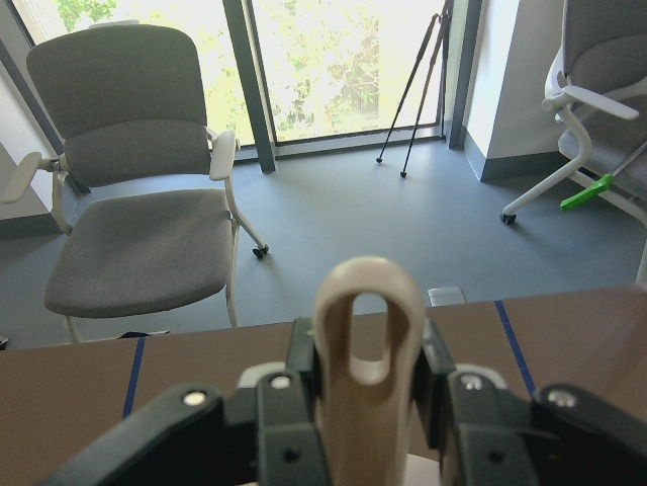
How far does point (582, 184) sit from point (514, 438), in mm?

1566

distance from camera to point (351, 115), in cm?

224.2

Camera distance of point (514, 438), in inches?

3.3

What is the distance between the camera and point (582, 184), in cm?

144.2

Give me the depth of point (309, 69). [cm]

206.4

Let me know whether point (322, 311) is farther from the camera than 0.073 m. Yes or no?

yes

